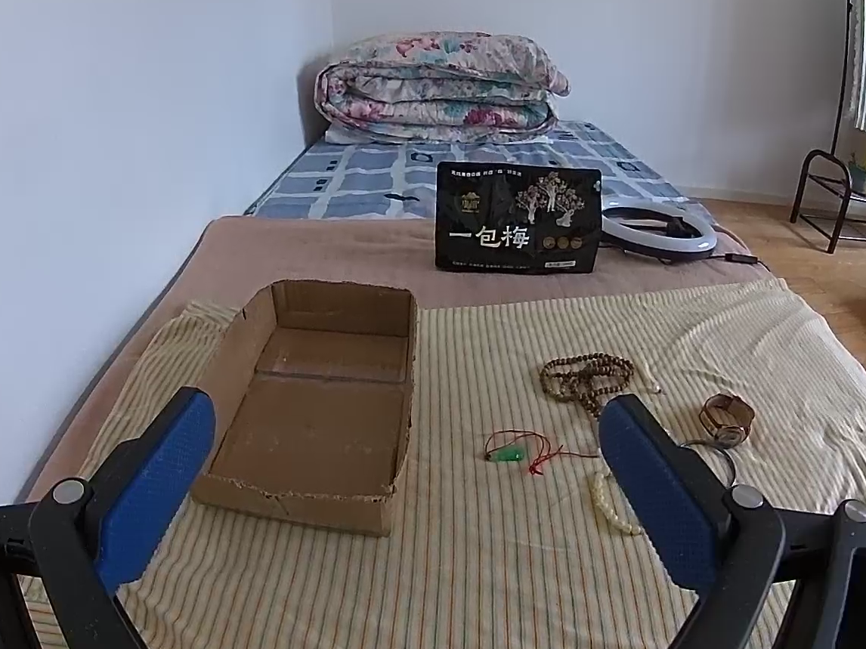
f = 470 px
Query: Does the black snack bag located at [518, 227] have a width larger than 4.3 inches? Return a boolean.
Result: True
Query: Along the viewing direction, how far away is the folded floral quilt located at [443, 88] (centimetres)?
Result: Roughly 128.0 centimetres from the viewpoint.
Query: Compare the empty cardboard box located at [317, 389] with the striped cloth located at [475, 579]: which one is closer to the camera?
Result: The striped cloth is nearer.
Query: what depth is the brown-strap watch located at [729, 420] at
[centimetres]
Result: I'd say 36.9 centimetres.
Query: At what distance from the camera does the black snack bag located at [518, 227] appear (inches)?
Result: That's 24.7 inches.
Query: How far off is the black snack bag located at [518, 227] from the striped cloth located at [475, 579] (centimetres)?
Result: About 46.1 centimetres.
